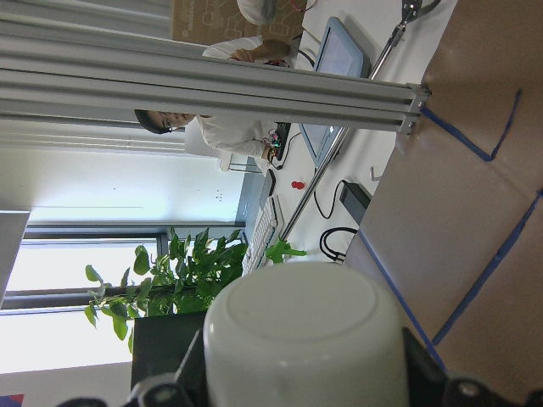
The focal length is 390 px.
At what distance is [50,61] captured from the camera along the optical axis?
0.396 metres

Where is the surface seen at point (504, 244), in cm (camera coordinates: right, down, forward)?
(25.3, 4.5, 43.2)

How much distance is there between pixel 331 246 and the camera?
90.7 cm

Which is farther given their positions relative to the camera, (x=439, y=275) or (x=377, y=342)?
(x=439, y=275)

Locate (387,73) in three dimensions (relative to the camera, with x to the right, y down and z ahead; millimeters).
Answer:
(218, -249, 755)

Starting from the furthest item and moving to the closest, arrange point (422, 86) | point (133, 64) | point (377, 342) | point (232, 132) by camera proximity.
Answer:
point (232, 132)
point (422, 86)
point (133, 64)
point (377, 342)

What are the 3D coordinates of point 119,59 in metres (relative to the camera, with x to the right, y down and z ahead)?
(-0.161, -0.150, 0.412)

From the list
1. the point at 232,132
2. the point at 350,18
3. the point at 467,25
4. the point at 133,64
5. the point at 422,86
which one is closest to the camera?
the point at 133,64

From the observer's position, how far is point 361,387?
0.317 feet

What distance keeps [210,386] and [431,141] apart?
504 millimetres

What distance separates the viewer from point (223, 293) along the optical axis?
0.398 ft

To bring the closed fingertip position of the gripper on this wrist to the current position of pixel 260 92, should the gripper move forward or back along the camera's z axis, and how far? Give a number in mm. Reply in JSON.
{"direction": "forward", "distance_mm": 309}

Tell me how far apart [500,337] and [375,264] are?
0.242 m

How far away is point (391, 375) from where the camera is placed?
0.344 ft

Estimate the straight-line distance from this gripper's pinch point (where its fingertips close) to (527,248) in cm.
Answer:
35.1

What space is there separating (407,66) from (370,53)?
13.5 centimetres

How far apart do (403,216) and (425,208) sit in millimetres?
50

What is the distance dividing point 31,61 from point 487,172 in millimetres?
502

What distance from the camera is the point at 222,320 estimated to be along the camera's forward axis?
0.110 m

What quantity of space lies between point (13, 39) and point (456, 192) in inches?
20.37

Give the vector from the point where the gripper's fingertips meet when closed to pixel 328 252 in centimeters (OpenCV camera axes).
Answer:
(11.6, 5.5, 75.1)

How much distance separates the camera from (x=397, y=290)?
60.5 cm

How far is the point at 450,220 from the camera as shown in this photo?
1.655 ft

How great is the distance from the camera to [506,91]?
0.431m

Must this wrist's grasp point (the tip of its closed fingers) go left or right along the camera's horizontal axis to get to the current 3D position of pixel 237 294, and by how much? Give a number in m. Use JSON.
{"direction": "left", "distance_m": 0.022}

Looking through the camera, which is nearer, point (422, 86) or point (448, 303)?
point (448, 303)
